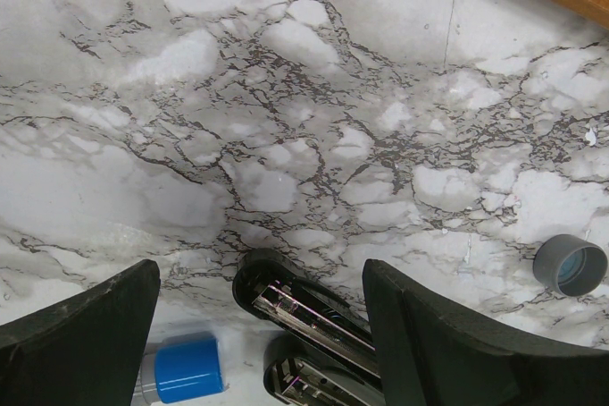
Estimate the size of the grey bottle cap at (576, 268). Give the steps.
Real size ≈ 3.7 cm
Edge pixels: (538, 249), (600, 280)
Apparent size = sqrt((600 - 538)^2 + (280 - 249)^2) = 69 px
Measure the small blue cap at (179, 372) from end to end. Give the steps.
Real size ≈ 3.2 cm
Edge pixels: (154, 377), (219, 365)
Apparent size = sqrt((219 - 154)^2 + (377 - 365)^2) = 66 px
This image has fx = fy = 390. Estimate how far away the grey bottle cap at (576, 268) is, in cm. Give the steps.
Depth = focal length * real size / apparent size = 390 * 3.7 / 69 = 20.9 cm
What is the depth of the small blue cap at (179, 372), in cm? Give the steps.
Depth = focal length * real size / apparent size = 390 * 3.2 / 66 = 18.9 cm
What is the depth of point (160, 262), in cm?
19.3
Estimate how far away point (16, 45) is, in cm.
15.7
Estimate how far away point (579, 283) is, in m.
0.220
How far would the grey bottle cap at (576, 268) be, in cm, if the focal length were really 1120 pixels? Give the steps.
Depth = focal length * real size / apparent size = 1120 * 3.7 / 69 = 60.1 cm
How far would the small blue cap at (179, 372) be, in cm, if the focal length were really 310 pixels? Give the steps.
Depth = focal length * real size / apparent size = 310 * 3.2 / 66 = 15.0 cm
